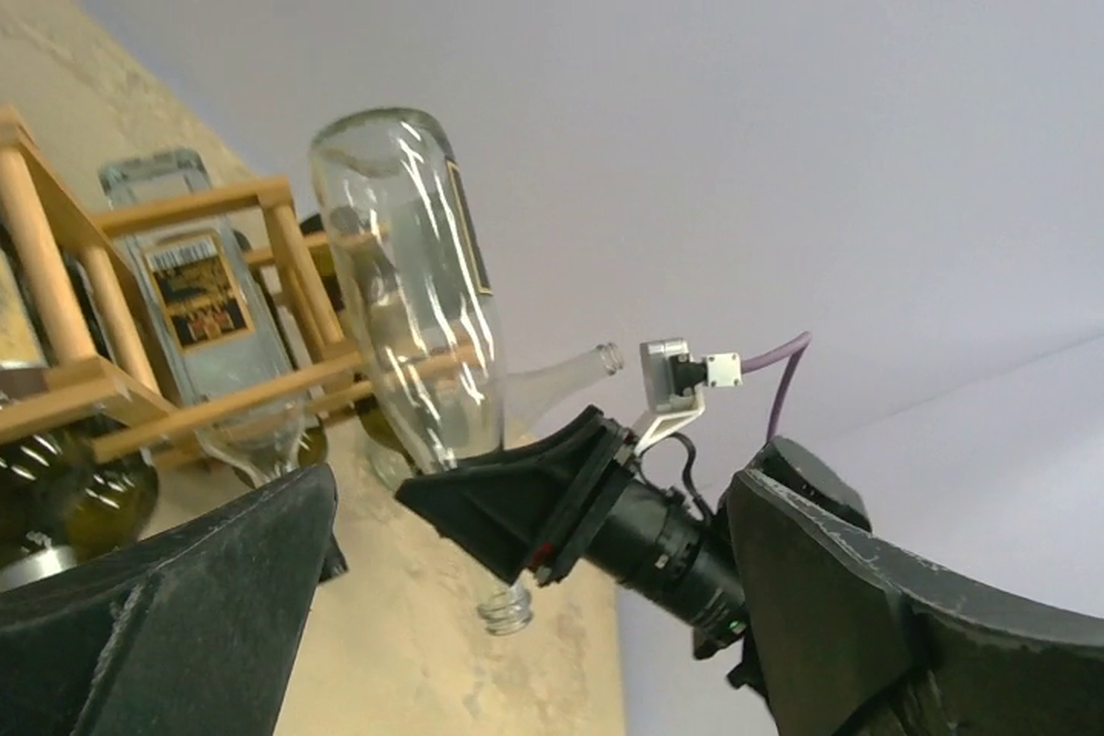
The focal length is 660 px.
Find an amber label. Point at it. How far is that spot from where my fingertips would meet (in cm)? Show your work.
Where the fingertips would meet: at (530, 480), depth ≈ 14.8 cm
Amber label: at (200, 295), depth ≈ 41.4 cm
Forward = object depth − fingertip depth = 41.4 − 14.8 = 26.6 cm
Right of the fingertips ≈ -22.2 cm
Down from the fingertips ≈ -7.2 cm
Distance = √(forward² + right² + down²) = √(26.6² + (-22.2)² + (-7.2)²) = 35.4 cm
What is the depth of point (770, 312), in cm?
95.8
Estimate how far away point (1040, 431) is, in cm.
97.7
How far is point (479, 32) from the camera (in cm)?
68.9
